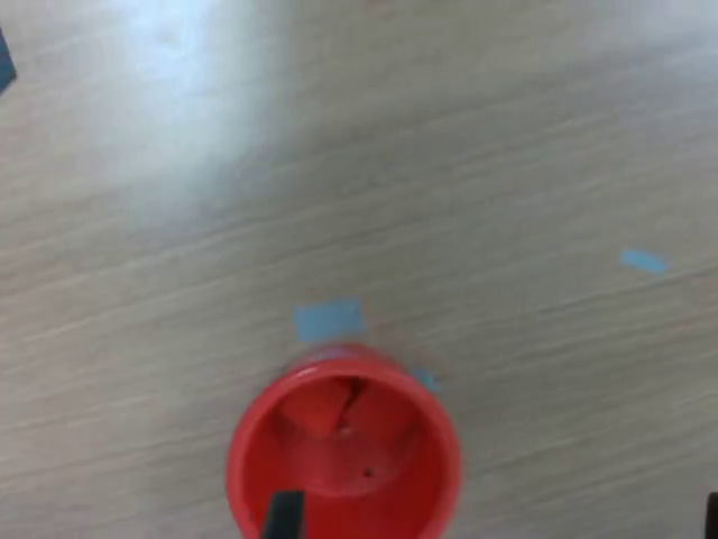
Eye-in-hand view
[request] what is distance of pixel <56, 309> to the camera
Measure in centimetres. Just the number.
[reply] 33.8
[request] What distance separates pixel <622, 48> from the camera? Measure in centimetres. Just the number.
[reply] 32.9
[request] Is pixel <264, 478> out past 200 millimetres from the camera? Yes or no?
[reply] yes
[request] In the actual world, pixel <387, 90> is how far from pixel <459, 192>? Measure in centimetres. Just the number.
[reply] 6.0
